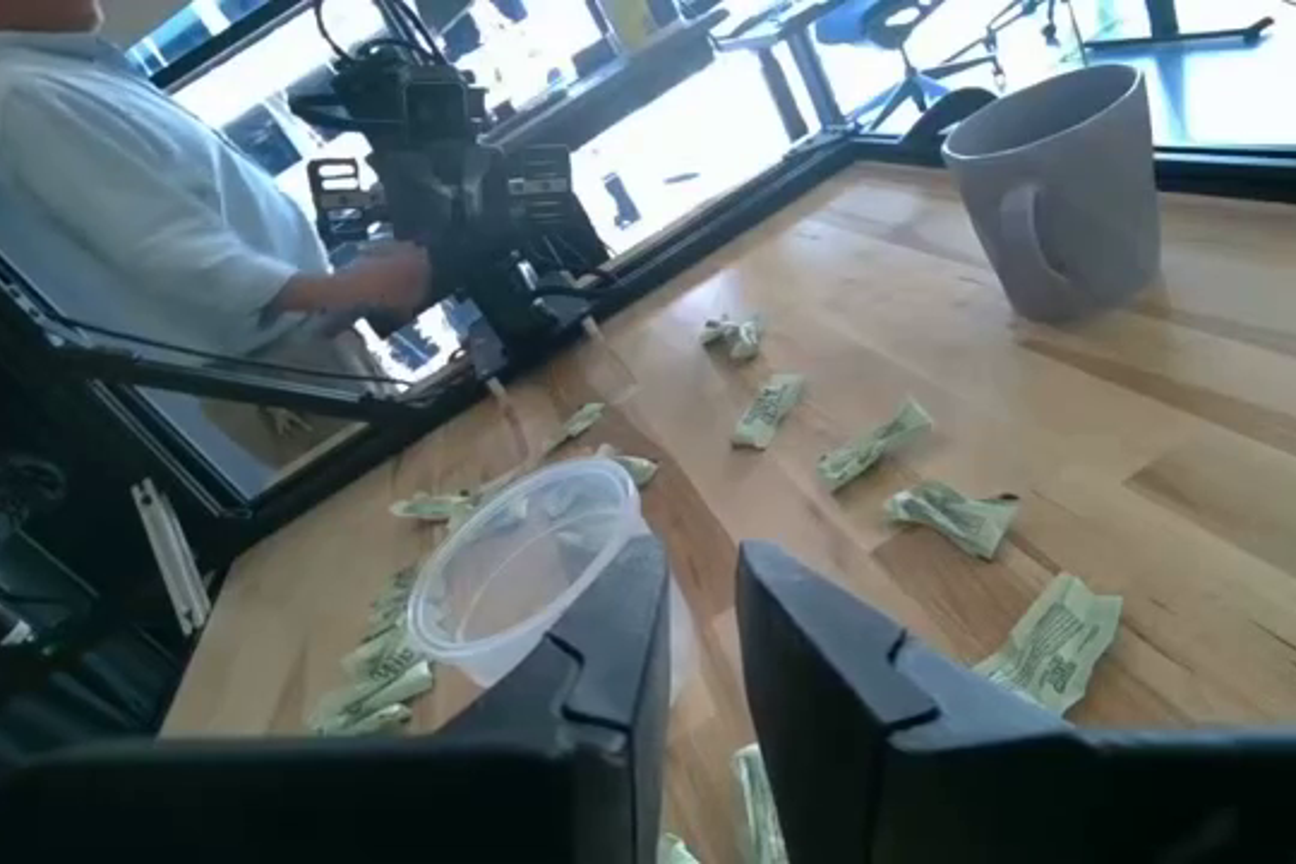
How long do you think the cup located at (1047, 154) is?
11.9 centimeters
